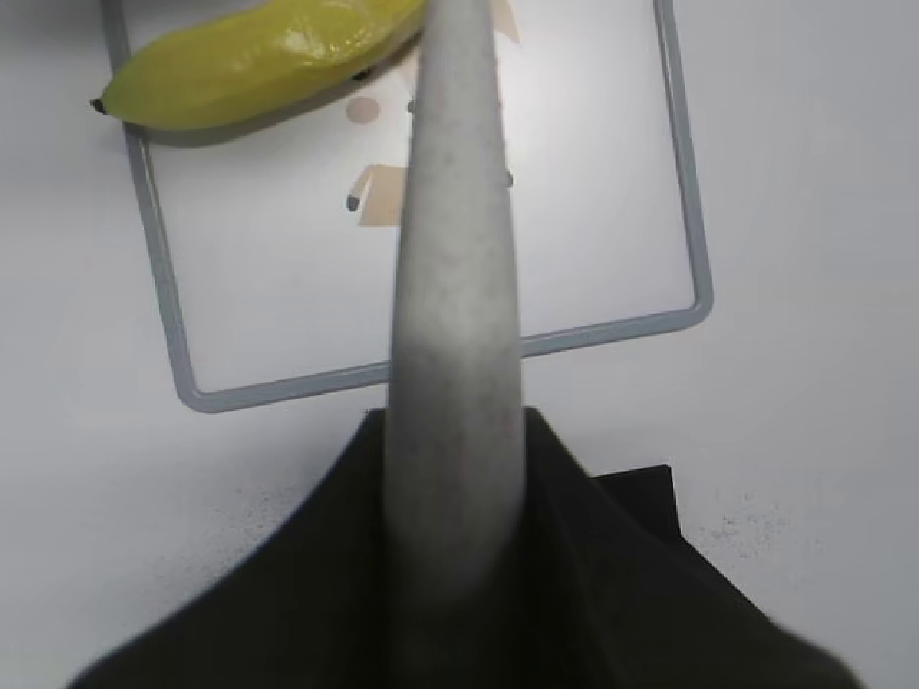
From the wrist camera view, how far is the point @ (453, 289) from the fingertips? Use cm. Reply in plain English.
=> The point @ (453, 289) is 4.3 cm away.
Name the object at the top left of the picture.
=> A yellow banana
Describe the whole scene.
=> A blurry grey shaft and dark parts of the gripper cover the middle and bottom of the view, over a pale surface. Behind them is a white panel with a grey rounded border and some peach-coloured printed shapes. A yellow banana lies across the panel's upper left edge, and a flat black piece shows at the lower right.
How far past the fingertips, in the pointing direction, is the banana @ (259, 56)? Use cm. Reply in plain English.
=> Approximately 16.7 cm.
The banana @ (259, 56), relative to the gripper: left side or right side? Reply in plain English.
=> Left!
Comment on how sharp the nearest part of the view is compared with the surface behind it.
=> The gripper part close to the camera is blurry, while the surface behind it is in clearer focus.
